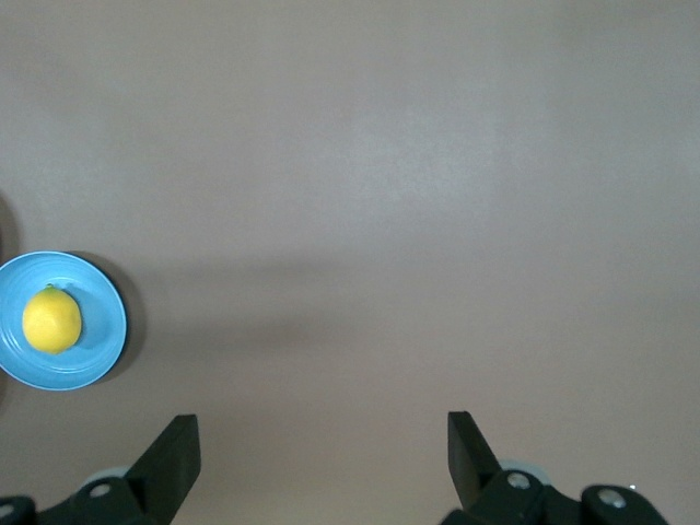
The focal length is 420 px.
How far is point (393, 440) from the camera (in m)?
0.643
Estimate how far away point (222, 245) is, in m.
0.598
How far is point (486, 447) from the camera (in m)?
0.123
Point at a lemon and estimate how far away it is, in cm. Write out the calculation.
Pixel: (51, 322)
Edges: (30, 300), (74, 344)
Apparent size = √((74 - 30)² + (344 - 300)²) = 62 px
True size ≈ 7.8 cm
Depth = focal length · true size / apparent size = 420 · 7.8 / 62 = 52.8 cm
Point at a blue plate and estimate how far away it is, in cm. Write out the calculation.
Pixel: (89, 360)
Edges: (63, 253), (63, 389)
Apparent size = 389 - 253 = 136 px
True size ≈ 19.5 cm
Depth = focal length · true size / apparent size = 420 · 19.5 / 136 = 60.2 cm
